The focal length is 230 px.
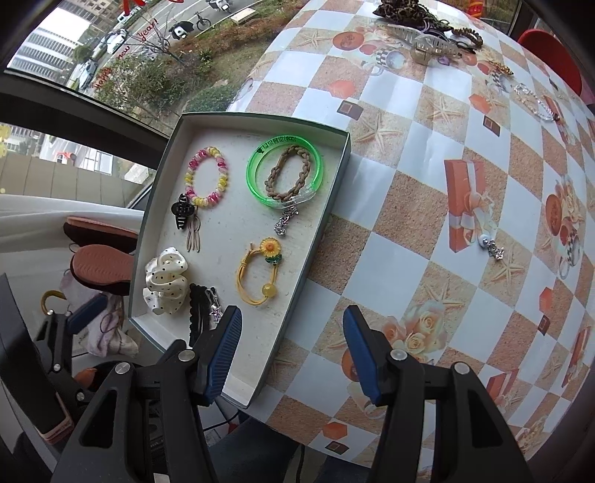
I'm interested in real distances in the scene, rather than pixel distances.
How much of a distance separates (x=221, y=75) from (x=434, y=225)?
6.803ft

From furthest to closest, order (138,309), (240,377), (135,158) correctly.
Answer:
(135,158), (138,309), (240,377)

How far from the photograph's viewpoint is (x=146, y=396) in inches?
2.44

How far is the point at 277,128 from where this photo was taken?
0.697 ft

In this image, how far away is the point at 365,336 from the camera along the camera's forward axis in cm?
8.9

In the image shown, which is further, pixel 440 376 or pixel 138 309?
pixel 138 309

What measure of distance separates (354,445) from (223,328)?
25.2cm

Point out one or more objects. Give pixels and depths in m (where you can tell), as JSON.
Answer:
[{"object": "tablecloth", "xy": [405, 208], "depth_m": 0.195}, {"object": "clear bead strand", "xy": [533, 100]}]

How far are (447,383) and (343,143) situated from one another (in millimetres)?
201

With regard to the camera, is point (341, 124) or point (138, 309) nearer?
point (341, 124)

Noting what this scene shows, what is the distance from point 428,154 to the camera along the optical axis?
0.185 metres

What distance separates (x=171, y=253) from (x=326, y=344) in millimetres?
194

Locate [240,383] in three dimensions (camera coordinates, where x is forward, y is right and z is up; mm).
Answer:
(239, -61, -157)

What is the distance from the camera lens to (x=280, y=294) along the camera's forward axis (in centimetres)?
22.5

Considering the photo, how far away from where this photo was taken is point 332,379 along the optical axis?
213 millimetres

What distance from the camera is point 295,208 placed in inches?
8.63

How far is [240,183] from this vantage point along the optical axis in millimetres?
236

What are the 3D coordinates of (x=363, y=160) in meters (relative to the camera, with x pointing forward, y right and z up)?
(0.205, 0.071, 0.092)
